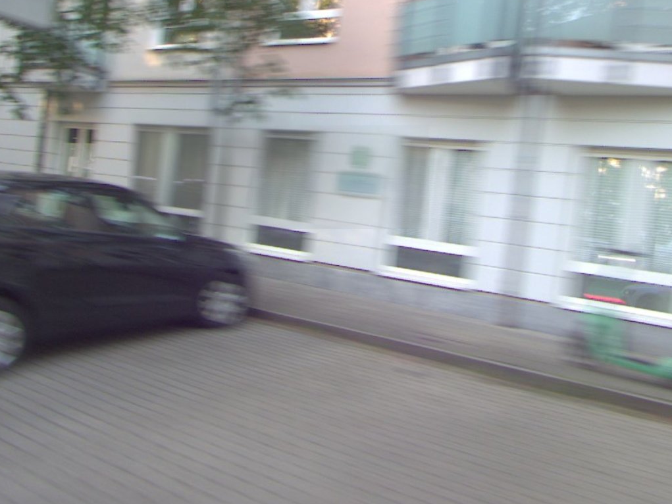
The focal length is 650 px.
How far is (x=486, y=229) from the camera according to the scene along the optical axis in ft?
28.4

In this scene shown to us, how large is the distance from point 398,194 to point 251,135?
3.03 metres

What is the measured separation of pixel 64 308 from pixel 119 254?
0.63 m

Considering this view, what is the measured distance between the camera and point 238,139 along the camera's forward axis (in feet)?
37.5

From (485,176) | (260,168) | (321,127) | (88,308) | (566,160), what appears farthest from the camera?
(260,168)

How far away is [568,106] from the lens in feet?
26.4

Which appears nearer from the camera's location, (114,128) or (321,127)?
(321,127)

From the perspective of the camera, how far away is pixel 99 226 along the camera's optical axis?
5845 millimetres

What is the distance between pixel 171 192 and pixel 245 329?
6.11 m

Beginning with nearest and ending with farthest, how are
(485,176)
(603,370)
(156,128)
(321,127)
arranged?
1. (603,370)
2. (485,176)
3. (321,127)
4. (156,128)

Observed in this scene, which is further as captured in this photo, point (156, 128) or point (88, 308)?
point (156, 128)

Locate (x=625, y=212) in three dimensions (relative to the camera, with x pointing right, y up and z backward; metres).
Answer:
(3.63, 0.47, -7.86)

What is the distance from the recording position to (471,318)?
8.70 m

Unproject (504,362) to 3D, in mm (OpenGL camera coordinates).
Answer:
(1641, -1024, -6204)

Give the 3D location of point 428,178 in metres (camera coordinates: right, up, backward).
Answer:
(1.38, 1.04, -9.49)

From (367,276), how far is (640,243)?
3869 millimetres

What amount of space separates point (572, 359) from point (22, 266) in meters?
4.89

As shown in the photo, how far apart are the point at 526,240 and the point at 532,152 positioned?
1.11 metres

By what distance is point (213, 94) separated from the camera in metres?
11.7

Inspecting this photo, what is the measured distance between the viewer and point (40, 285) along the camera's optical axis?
206 inches

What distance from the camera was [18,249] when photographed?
16.8ft

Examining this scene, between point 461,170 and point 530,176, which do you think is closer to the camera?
point 530,176

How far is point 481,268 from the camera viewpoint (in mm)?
8721
